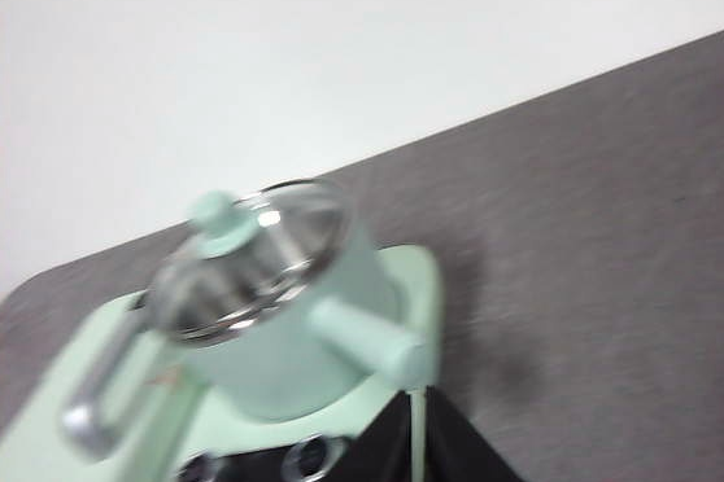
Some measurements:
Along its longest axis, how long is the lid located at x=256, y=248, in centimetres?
14.9 centimetres or so.

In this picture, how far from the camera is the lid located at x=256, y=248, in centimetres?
39.4 centimetres or so.

